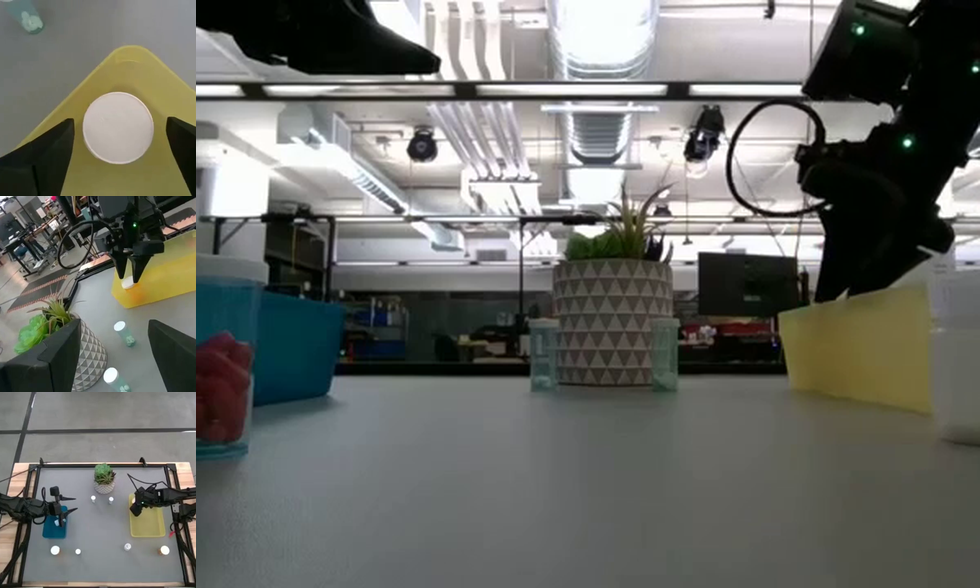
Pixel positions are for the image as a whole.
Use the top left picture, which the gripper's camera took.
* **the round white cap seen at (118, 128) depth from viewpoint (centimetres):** 11.5
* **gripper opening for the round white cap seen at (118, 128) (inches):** 1.8
